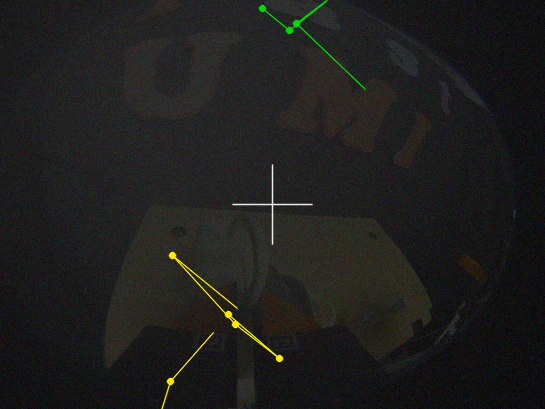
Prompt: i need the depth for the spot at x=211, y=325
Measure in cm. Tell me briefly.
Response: The spot at x=211, y=325 is at a depth of 7.2 cm.

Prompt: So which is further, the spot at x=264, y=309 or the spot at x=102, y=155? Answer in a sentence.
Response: Depth comparison of the spot at x=264, y=309 and the spot at x=102, y=155: the farther is the spot at x=102, y=155.

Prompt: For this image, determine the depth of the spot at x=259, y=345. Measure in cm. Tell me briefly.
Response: The spot at x=259, y=345 sits 6.1 cm from the camera.

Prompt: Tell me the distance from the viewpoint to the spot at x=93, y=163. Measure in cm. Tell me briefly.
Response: The spot at x=93, y=163 sits 32.2 cm from the camera.

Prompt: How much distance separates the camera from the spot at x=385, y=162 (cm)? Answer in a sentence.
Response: The spot at x=385, y=162 lies at roughly 50.3 cm from the camera.

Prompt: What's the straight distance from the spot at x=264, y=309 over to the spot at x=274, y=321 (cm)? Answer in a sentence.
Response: Measured in 3D, the distance from the spot at x=264, y=309 to the spot at x=274, y=321 is 1.6 cm.

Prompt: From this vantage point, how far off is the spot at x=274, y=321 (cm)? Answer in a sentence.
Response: The camera sees the spot at x=274, y=321 at a depth of 8.4 cm.

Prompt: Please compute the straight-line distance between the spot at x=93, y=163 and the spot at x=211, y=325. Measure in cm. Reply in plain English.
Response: Straight-line distance, the spot at x=93, y=163 to the spot at x=211, y=325: 58.5 cm.

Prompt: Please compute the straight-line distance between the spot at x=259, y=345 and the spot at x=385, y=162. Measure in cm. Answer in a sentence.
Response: The vector from the spot at x=259, y=345 to the spot at x=385, y=162 has a length of 62.6 cm.

